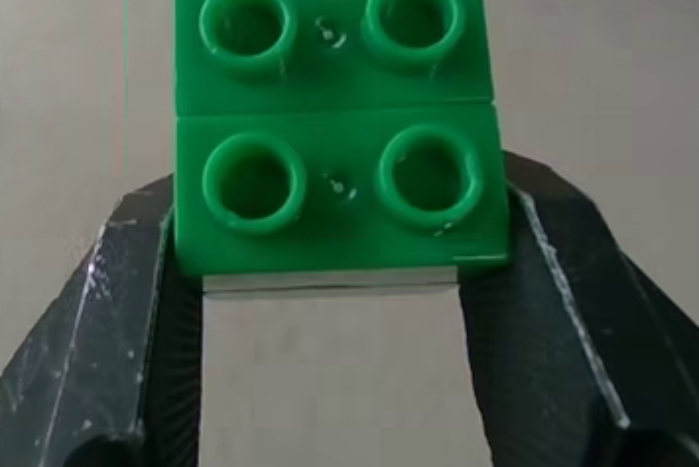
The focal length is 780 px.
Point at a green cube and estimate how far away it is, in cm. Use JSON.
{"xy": [339, 125], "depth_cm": 8.3}
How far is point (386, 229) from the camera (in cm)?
8.0
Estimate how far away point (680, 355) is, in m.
0.063
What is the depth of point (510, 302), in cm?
7.8
